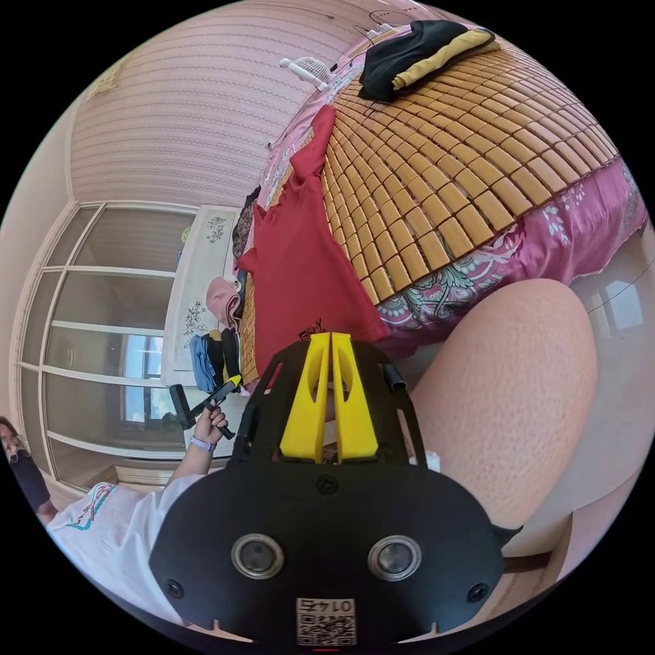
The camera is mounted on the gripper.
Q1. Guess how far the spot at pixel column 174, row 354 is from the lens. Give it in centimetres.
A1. About 111.1 cm from the camera.

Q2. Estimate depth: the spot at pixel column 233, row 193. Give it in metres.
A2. Around 1.565 m.

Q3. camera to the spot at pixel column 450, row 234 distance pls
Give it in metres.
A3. Somewhere near 0.141 m.

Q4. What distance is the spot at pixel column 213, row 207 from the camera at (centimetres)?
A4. The spot at pixel column 213, row 207 sits about 159.9 cm away.

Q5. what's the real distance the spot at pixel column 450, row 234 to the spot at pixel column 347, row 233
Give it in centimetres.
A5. About 16.1 cm, straight-line.

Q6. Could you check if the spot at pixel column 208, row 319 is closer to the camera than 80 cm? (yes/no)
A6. No

